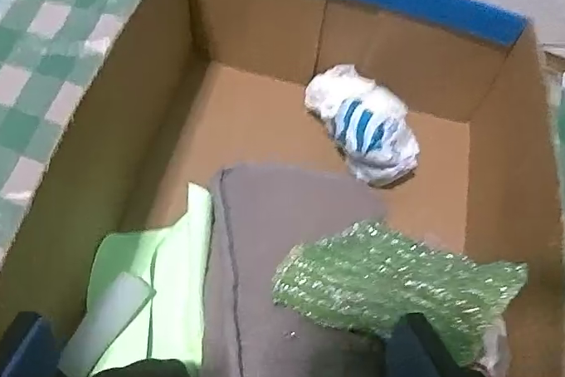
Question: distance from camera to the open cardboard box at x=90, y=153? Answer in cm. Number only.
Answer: 24.6

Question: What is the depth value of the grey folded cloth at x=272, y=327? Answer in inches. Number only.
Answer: 9.5

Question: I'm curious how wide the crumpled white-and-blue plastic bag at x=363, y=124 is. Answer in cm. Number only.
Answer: 5.1

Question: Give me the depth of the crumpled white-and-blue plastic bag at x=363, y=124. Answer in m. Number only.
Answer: 0.292

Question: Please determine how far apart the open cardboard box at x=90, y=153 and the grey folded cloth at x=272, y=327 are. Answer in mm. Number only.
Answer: 124

